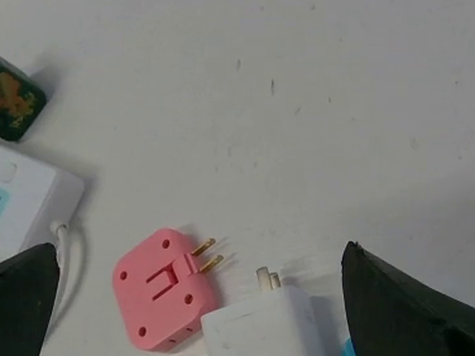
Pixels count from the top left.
> Is the claim 'the white power strip is not on the left side of the photo' correct?
no
> Dragging the white power strip to the right in the image: toward the centre or away from the centre?
toward the centre
